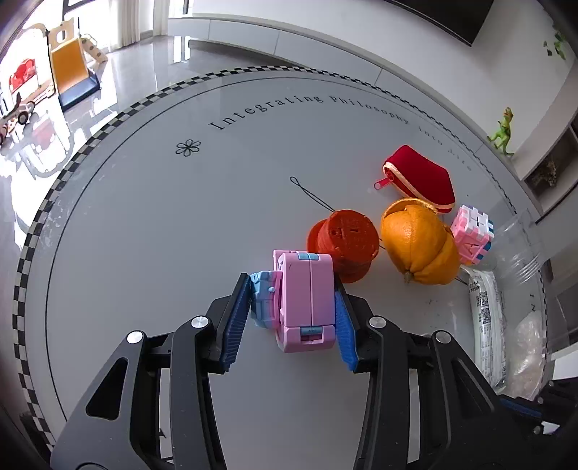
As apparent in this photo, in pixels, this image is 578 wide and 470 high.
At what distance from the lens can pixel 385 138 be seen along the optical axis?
0.829 feet

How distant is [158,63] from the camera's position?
1177mm

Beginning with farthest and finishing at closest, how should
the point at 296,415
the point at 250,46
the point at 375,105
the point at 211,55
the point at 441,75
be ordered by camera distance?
the point at 211,55 → the point at 250,46 → the point at 441,75 → the point at 375,105 → the point at 296,415

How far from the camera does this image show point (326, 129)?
226 millimetres

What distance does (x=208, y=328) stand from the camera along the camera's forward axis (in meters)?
0.073

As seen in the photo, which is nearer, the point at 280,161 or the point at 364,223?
the point at 364,223

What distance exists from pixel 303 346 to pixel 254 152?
154mm

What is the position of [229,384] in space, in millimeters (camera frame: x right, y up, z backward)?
(-32, -81, -94)

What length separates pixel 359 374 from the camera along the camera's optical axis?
0.110m

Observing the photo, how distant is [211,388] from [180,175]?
0.146m

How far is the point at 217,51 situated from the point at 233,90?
187.5 centimetres

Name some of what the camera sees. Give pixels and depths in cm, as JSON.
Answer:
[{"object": "red pouch", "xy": [421, 180], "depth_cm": 17.9}, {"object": "pink block cube", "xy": [473, 235], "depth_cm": 14.6}, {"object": "red spool", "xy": [343, 242], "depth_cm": 11.7}, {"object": "round grey worktop", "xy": [144, 224], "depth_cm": 12.7}, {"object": "orange peel", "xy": [419, 246], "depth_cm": 11.8}]

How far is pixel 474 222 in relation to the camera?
150mm

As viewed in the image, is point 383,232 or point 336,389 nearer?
point 336,389

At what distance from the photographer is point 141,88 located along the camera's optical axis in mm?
949

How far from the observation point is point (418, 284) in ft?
0.499

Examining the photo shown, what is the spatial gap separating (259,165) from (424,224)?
0.130 metres

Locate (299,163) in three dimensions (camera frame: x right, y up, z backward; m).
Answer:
(0.008, 0.059, -0.187)
